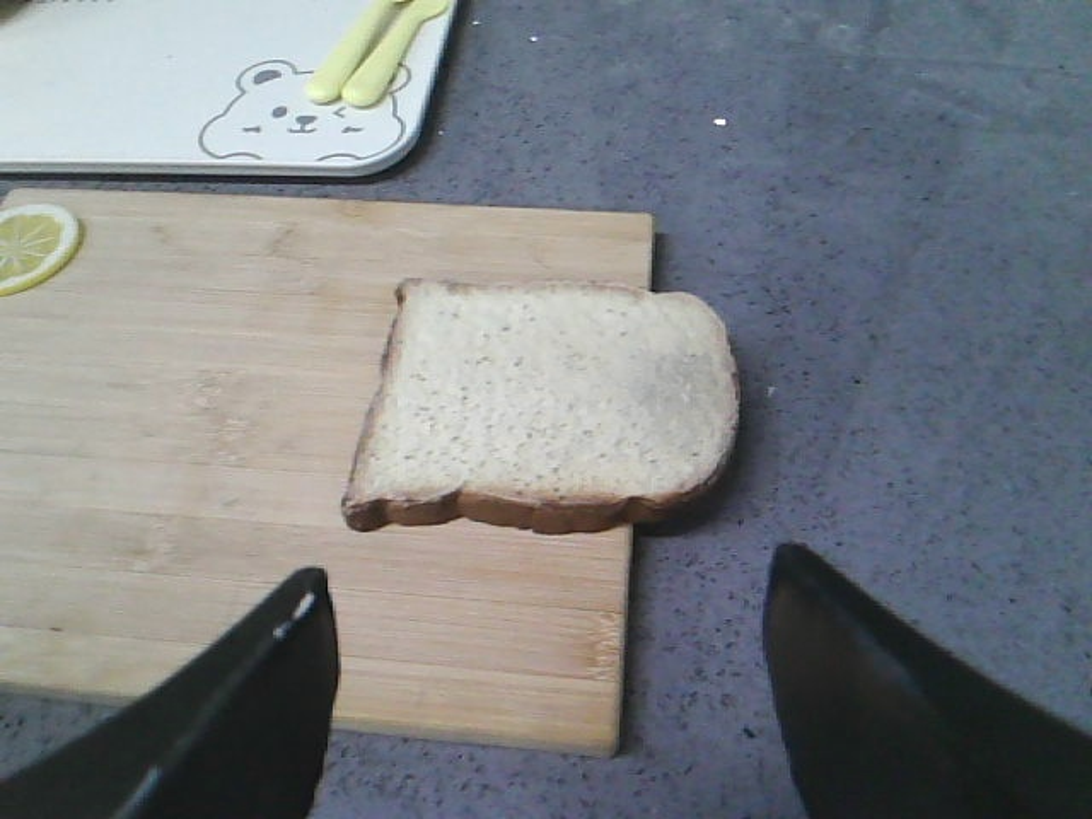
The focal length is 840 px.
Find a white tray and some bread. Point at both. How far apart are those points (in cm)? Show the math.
White tray: pixel (115, 86), depth ≈ 50.9 cm
Bread: pixel (555, 408), depth ≈ 31.3 cm
Difference in the image plane ≈ 32.3 cm
Depth difference = 50.9 - 31.3 = 19.6 cm
Distance = √(difference in the image plane² + depth difference²) = √(32.3² + 19.6²) = 37.8 cm
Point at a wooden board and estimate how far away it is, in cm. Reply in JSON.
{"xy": [191, 371], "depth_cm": 35.5}
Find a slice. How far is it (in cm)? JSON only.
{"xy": [40, 234], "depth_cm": 40.4}
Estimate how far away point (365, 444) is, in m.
0.307
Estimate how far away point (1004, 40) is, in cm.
48.8
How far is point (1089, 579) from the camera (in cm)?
29.3
